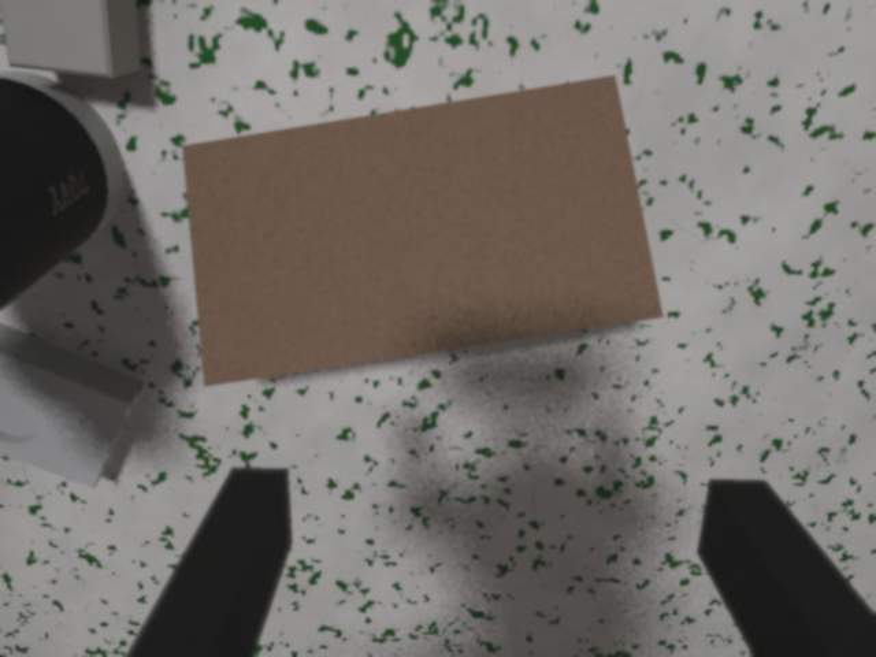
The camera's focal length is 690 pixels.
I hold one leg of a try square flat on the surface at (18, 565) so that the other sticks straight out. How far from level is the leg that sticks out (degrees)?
90

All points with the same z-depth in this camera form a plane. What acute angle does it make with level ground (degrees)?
27

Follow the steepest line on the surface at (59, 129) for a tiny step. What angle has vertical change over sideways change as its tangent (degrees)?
90

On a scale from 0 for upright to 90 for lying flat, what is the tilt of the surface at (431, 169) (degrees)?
54

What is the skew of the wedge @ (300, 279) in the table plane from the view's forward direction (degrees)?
86

